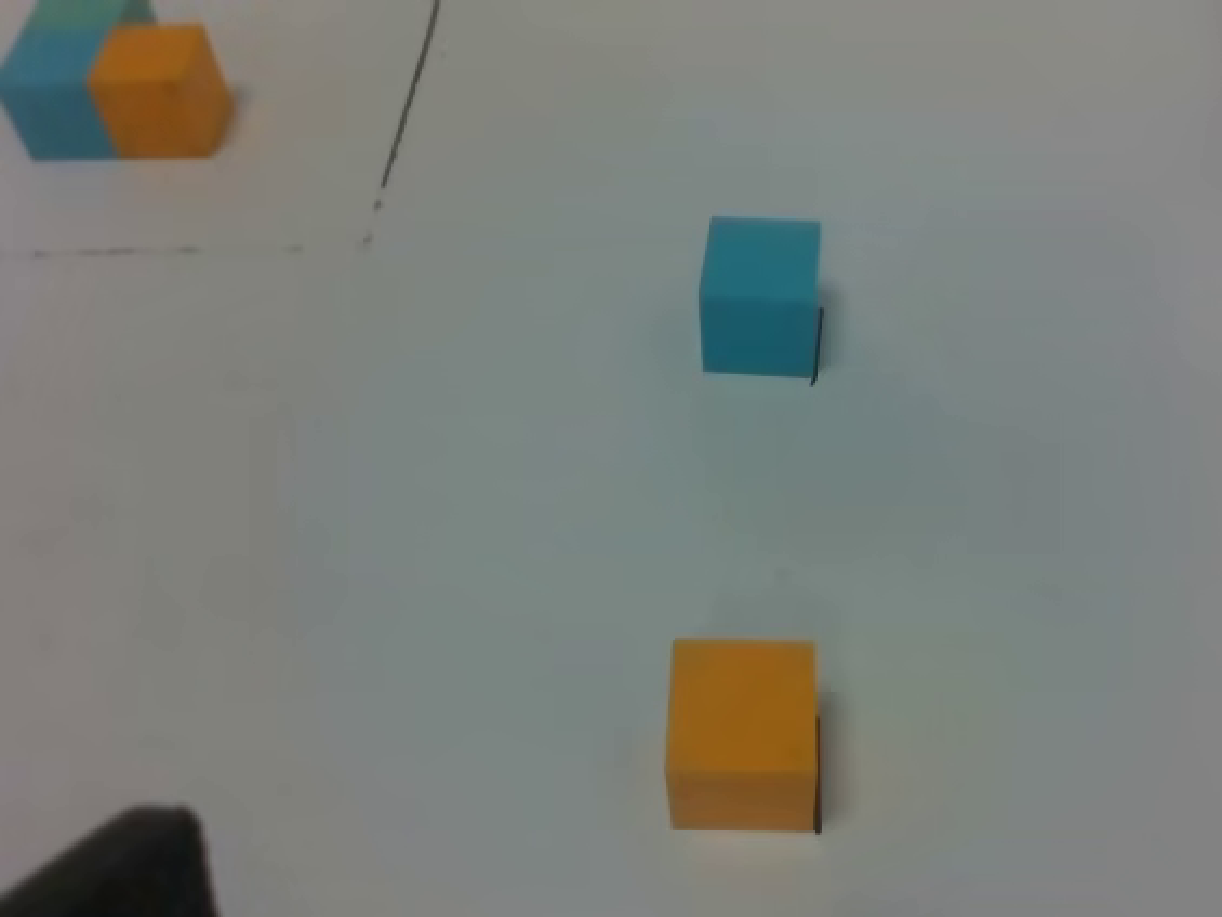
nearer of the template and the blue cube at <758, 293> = blue cube
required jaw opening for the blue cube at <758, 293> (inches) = 1.7
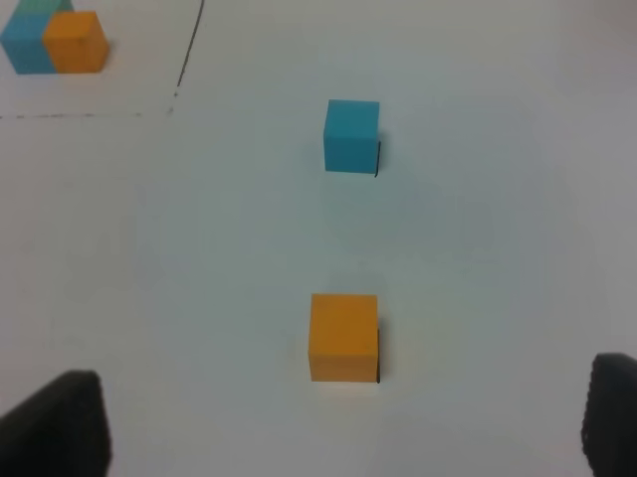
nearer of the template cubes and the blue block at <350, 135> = blue block
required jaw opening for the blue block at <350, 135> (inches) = 1.7
